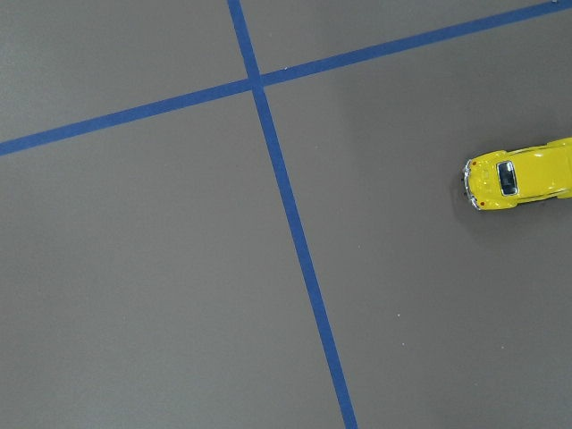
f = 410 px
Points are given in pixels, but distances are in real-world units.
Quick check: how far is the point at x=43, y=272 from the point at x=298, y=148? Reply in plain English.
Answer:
Best guess: 23.1 cm.
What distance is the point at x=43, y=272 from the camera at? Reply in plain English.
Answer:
Maybe 33.6 cm.
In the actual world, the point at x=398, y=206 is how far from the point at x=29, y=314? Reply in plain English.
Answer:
I'd say 31.5 cm.
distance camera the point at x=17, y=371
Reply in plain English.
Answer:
The camera is 33.6 cm from the point at x=17, y=371.
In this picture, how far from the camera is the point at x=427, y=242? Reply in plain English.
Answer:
The camera is 35.0 cm from the point at x=427, y=242.
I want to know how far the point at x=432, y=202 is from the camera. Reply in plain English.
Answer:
Depth: 35.1 cm.
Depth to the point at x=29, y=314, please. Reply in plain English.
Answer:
I'd estimate 33.6 cm.
